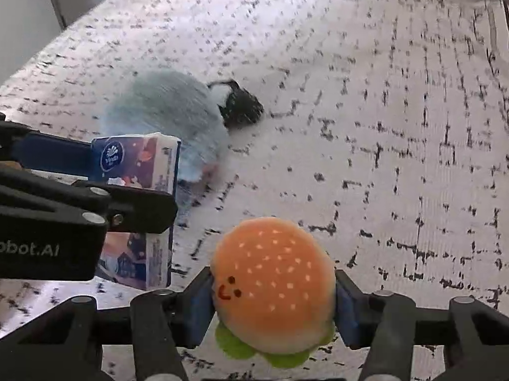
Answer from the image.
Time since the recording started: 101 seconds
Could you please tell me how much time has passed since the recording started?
101 seconds
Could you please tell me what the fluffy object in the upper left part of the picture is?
A pale blue-grey plush toy
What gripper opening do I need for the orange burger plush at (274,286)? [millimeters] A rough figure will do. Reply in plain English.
The real-world width of the orange burger plush at (274,286) is close to 41 millimeters.
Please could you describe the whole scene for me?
Two black grippers are over a pale cloth covered in small dark markings. The one at the bottom has an orange burger plush between its fingers, and the one on the left has a small colourful packet in its jaws. A fluffy blue-grey plush with a black part lies behind them.
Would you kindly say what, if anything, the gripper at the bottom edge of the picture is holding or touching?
It is holding an orange burger-shaped plush with a small smiling face.
